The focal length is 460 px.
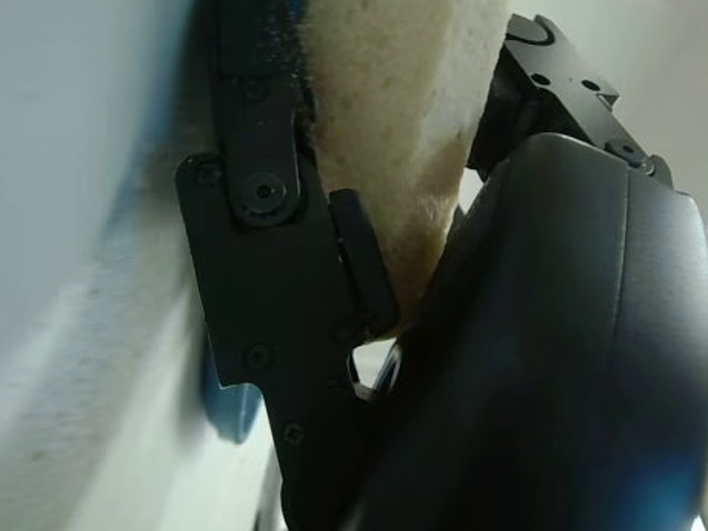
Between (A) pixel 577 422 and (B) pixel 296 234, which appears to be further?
(B) pixel 296 234

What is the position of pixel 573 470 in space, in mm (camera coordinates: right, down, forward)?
(27, 25, 56)

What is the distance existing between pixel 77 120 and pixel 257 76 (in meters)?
0.03

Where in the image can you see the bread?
[410, 80]

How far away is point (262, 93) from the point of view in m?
0.08

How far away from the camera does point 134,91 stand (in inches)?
2.55

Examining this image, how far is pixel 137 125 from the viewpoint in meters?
0.07

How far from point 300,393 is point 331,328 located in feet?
0.04

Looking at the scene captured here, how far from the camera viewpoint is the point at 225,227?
0.08m

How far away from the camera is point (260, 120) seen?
0.257 ft

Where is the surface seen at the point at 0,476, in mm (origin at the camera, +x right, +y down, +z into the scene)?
(-43, 25, 60)

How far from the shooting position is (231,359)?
0.08 meters

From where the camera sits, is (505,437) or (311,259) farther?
(311,259)

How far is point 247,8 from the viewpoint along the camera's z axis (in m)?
0.08

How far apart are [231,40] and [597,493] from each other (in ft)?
0.28

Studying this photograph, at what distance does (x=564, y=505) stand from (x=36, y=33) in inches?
2.99

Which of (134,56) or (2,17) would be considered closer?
(2,17)

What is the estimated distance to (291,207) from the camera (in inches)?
3.10
